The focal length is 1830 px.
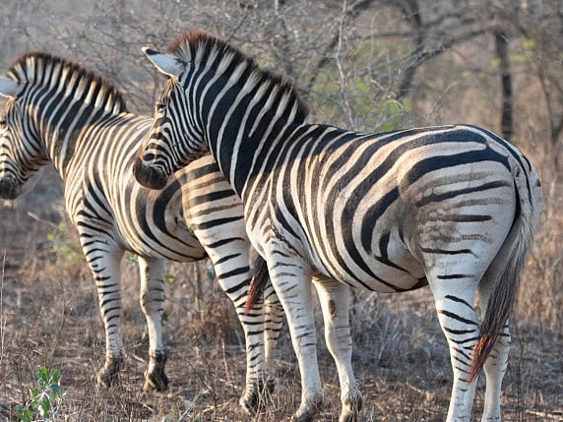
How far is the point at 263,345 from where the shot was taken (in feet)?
36.8

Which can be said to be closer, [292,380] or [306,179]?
[306,179]

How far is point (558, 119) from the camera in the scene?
24.9 metres

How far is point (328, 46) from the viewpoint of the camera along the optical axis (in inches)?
600

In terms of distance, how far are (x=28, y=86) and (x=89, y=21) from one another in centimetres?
201

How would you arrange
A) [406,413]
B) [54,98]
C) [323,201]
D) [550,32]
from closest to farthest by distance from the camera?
[323,201] → [406,413] → [54,98] → [550,32]

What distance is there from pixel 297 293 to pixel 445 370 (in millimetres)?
3021

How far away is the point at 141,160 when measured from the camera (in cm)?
1071

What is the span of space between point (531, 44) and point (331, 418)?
41.5 ft

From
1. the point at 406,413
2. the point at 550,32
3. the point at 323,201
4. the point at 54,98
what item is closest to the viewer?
the point at 323,201

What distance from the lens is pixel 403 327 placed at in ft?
45.0

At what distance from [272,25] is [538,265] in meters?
2.87

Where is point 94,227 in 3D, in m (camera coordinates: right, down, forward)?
(-1.24, 0.11, 12.22)

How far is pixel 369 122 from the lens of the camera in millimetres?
13768

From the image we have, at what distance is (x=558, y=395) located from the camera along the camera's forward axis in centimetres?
1175

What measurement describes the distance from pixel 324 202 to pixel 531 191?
1.17 meters

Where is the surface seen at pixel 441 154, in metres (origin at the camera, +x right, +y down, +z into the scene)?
(0.72, -0.25, 8.28)

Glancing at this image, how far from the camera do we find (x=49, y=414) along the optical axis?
9363mm

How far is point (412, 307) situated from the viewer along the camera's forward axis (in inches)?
607

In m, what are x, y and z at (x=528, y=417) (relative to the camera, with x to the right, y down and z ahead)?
(1.45, 1.22, 10.83)

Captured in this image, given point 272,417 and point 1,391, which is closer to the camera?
point 272,417

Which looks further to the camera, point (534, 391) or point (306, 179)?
point (534, 391)

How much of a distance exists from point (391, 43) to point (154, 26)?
6.71 meters
